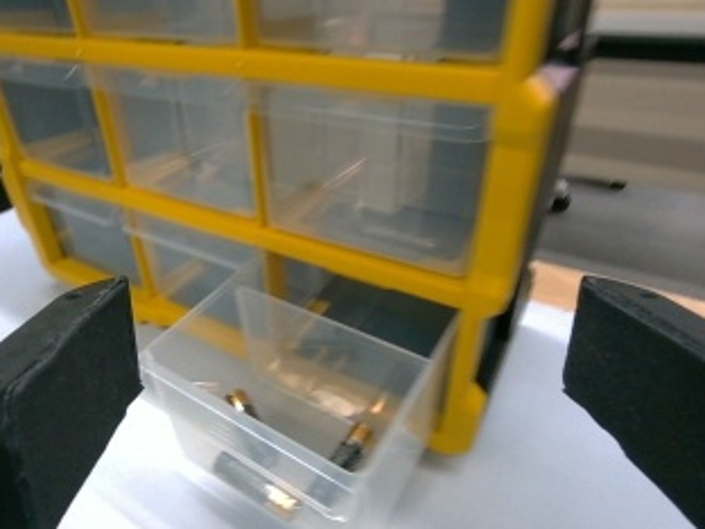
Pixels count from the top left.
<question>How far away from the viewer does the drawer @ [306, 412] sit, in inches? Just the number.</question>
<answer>11.8</answer>
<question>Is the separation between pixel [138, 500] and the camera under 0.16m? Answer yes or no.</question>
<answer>No</answer>
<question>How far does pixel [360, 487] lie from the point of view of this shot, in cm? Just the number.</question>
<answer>17.1</answer>
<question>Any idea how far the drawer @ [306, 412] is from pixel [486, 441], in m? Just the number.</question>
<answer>0.110</answer>
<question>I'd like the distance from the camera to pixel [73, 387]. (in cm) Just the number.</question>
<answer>7.1</answer>
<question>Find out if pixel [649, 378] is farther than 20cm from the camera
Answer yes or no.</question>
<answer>No</answer>
